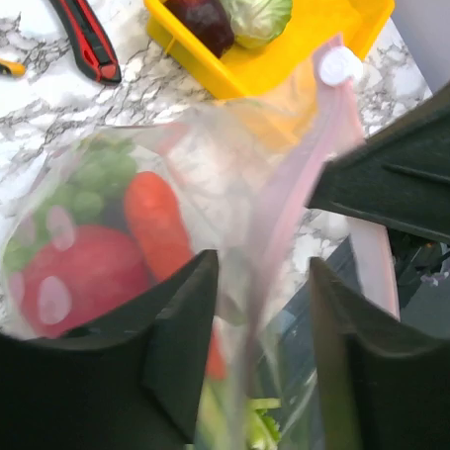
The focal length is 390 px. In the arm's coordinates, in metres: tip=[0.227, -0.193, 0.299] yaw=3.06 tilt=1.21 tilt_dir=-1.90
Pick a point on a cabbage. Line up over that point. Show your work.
Cabbage: pixel (255, 0)
Where the gripper would land: (112, 300)
Offset right in the picture: about 0.105 m
Offset up in the picture: about 0.341 m
Picture right, in the arm's axes = (cos(yaw), sin(yaw)) = (cos(3.06), sin(3.06)) = (-0.997, 0.082)
Picture up, in the arm's axes = (-sin(yaw), cos(yaw)) = (-0.082, -0.997)
Move = offset right * picture right + offset up * picture up = 0.105 * (-0.997, 0.082) + 0.341 * (-0.082, -0.997) = (-0.133, -0.331) m
Target = tip + move = (0.227, -0.193) + (-0.133, -0.331) = (0.094, -0.524) m
Distance to move = sqrt((-0.133)^2 + (-0.331)^2) = 0.357 m
Lined up before moving (within 0.02 m)? 0.357 >= 0.02, so no
